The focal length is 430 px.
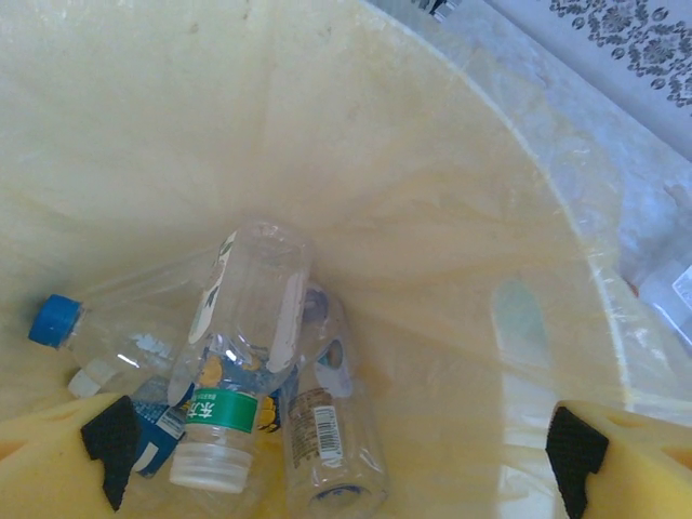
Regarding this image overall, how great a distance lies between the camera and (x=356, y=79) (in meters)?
0.157

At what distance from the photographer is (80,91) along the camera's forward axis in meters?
0.167

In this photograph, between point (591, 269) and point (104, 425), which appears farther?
point (591, 269)

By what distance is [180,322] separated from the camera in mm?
286

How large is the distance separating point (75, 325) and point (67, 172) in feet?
0.331

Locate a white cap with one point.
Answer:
(210, 468)

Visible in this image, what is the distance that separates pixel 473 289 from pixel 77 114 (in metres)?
0.179

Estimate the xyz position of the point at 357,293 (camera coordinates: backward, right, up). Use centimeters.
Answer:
(-27.8, 1.2, -2.0)

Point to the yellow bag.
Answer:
[433,162]

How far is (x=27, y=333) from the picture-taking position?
24.6cm

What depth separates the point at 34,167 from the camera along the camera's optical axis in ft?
0.605

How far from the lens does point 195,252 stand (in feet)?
0.951

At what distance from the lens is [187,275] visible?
0.294 m

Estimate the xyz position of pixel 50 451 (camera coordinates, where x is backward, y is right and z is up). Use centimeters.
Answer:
(-6.8, -4.6, -3.0)

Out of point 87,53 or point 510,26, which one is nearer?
point 87,53

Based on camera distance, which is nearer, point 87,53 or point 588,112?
point 87,53

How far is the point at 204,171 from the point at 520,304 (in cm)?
16.8

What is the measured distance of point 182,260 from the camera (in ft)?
0.954

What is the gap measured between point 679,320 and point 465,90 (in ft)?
1.397
